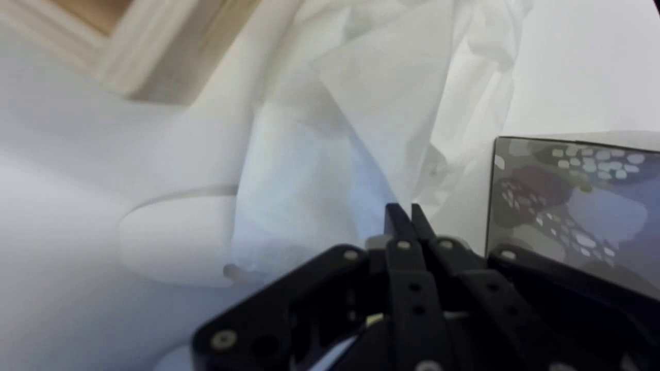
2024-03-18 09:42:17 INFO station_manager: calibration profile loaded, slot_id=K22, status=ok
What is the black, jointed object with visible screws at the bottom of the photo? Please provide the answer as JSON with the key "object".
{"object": "robotic gripper"}
How much distance separates the camera from the patterned tissue box at pixel x=567, y=206?
The camera is 21.5 centimetres from the patterned tissue box at pixel x=567, y=206.
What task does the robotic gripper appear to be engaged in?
Handling thin white sheet material
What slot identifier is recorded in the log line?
K22
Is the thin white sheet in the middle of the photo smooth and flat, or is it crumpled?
Crumpled
how far between the spot at pixel x=144, y=49 and the patterned tissue box at pixel x=567, y=206
Best guess: 22.3 centimetres.
